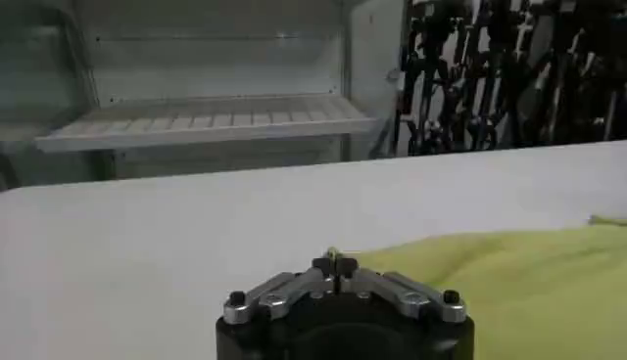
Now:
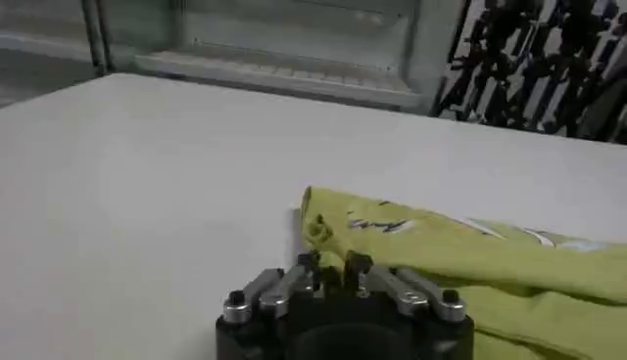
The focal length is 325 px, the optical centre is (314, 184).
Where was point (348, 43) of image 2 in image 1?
[283, 73]
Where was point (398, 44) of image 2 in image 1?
[334, 65]
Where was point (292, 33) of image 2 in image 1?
[221, 73]
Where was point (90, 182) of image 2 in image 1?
out of view
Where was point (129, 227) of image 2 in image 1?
out of view
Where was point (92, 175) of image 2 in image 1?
out of view
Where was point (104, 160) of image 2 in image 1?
out of view
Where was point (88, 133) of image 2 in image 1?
out of view
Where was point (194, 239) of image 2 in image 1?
out of view
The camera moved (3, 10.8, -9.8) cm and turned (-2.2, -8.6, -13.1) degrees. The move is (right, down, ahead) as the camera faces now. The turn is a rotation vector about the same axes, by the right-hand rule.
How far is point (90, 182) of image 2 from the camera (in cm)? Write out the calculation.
Same point in image 1: out of view, so can't triangulate
Depth ≈ 25.8 cm
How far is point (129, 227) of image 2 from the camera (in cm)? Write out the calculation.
Same point in image 1: out of view, so can't triangulate
Depth ≈ 22.1 cm
